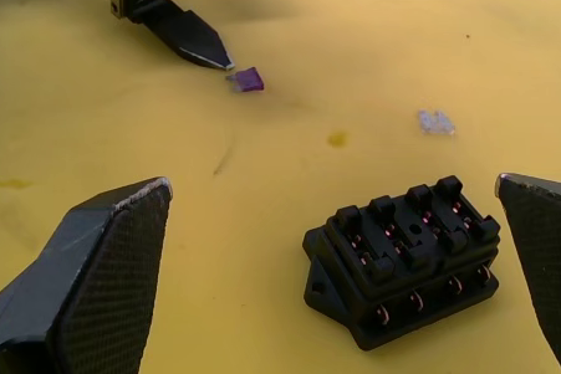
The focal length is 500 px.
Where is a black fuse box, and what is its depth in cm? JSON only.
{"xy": [404, 261], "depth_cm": 17.8}
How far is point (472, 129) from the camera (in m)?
0.288
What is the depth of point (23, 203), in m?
0.208
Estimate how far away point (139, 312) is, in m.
0.083
